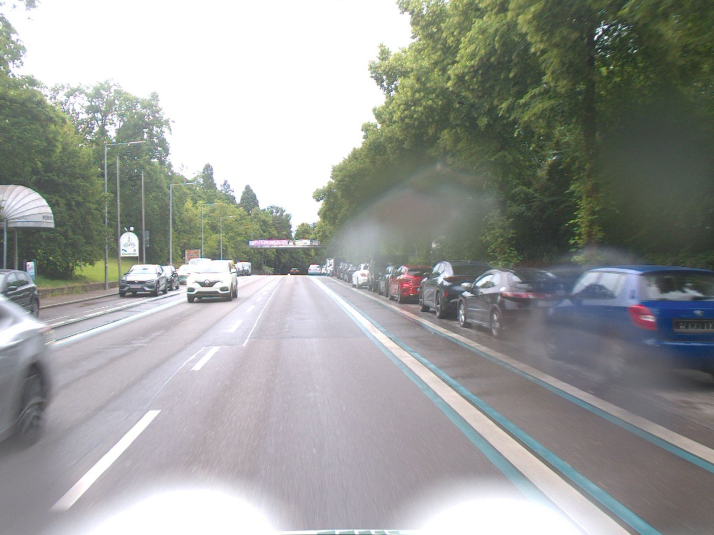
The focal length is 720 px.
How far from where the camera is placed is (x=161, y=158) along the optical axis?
78.6 m

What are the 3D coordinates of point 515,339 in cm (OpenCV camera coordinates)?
(321, 138, 1470)

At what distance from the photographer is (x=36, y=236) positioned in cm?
3555

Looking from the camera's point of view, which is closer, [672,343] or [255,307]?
[672,343]

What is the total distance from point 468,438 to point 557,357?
5880 millimetres

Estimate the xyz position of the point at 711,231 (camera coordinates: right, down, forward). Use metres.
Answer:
(11.75, -1.15, 24.27)

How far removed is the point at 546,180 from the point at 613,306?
2699 centimetres

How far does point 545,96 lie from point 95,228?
90.2 ft

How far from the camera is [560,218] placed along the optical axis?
37.4 meters

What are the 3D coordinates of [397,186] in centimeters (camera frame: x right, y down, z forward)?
(241, -457, 4257)

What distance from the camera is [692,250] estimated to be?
25326mm

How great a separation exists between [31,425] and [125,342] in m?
8.61

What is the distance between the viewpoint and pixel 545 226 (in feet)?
123

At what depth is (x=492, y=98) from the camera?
2036cm

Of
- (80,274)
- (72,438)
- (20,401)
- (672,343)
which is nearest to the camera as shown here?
(20,401)

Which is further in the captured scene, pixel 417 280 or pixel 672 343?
pixel 417 280

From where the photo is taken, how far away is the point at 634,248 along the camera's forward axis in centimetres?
2804

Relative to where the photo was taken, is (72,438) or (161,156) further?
(161,156)

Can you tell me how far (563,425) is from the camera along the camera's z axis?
7.04 meters

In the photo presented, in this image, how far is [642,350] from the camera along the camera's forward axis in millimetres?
9177

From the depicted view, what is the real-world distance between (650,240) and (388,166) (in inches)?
622

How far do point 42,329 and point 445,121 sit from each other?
867 inches

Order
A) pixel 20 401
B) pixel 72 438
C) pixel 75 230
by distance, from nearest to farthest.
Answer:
pixel 20 401 → pixel 72 438 → pixel 75 230
